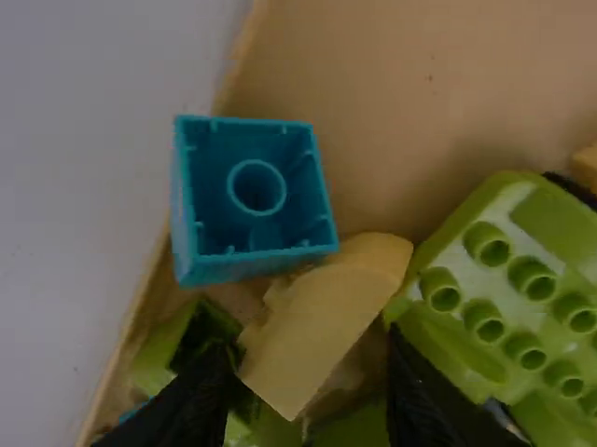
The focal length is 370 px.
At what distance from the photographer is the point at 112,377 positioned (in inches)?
5.13

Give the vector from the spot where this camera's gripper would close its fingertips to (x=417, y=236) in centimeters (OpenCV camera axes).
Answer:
(3.3, -3.2, 1.6)

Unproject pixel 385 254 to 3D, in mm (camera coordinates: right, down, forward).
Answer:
(19, 7, 87)

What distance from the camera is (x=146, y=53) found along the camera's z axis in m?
0.10

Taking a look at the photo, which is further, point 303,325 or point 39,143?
point 39,143

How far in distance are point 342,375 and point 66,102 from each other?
123 millimetres

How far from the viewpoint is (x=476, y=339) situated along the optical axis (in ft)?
0.30

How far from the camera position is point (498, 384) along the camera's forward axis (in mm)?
89

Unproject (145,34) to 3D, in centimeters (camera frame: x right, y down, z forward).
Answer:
(-4.3, -5.1, 9.6)

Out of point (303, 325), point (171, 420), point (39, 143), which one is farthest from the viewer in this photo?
point (39, 143)

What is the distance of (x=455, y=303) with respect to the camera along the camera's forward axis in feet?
0.29

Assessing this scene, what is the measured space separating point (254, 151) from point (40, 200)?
82mm

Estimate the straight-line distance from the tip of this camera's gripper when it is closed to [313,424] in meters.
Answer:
0.05

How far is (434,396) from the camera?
0.06m

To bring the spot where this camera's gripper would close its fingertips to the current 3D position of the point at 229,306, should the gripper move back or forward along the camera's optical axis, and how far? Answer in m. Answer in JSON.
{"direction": "forward", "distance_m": 0.025}

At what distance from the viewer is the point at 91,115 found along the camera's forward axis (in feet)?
0.35

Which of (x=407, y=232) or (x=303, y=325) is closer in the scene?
(x=303, y=325)

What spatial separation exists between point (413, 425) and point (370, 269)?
3.4 cm

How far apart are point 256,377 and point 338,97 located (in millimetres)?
77

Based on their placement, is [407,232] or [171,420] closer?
[171,420]

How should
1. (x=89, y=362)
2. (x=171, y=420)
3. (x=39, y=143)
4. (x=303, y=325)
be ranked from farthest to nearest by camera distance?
(x=89, y=362), (x=39, y=143), (x=303, y=325), (x=171, y=420)

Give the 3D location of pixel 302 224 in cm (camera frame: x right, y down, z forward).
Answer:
(-0.1, -0.1, 8.5)

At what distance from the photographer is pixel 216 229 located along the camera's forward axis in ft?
0.27

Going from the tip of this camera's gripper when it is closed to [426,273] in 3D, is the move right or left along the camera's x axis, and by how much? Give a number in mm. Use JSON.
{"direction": "right", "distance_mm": 28}

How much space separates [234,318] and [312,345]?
0.135 feet

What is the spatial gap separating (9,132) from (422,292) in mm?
128

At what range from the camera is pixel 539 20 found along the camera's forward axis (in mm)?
87
